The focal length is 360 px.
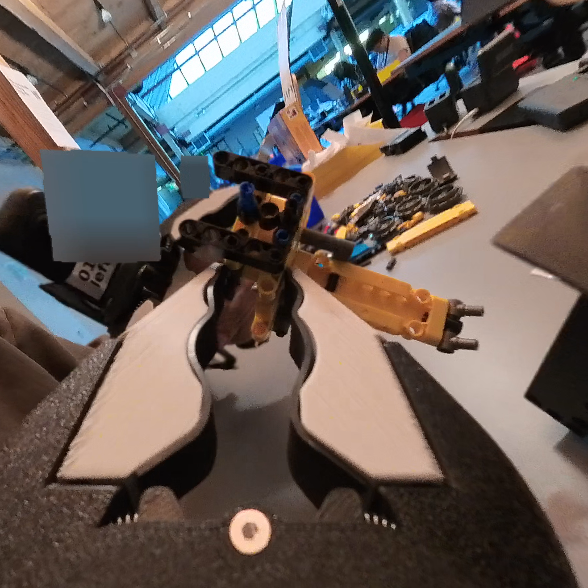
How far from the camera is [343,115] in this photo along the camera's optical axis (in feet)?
13.59

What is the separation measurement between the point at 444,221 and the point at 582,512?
0.29 meters

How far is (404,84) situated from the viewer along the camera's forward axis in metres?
3.56

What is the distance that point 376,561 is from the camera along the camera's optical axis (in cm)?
4.9

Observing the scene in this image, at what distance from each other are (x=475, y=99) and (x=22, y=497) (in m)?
0.76

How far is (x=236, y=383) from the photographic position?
367 millimetres

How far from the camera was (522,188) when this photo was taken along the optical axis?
1.198 ft

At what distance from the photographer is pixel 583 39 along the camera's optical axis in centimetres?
216.6

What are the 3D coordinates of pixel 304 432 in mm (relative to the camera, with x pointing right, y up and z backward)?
(2, -28, -71)

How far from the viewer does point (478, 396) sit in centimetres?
20.5

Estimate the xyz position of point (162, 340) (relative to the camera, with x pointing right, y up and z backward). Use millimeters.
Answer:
(-35, -12, -91)

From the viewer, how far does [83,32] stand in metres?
4.52

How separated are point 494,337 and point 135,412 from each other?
0.22 meters

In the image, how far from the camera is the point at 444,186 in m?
0.44

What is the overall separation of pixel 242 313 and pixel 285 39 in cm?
135.8

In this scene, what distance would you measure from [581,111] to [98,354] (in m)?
0.51

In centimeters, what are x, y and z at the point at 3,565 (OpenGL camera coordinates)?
(-4.2, -3.9, -4.6)

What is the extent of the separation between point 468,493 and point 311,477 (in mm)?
28
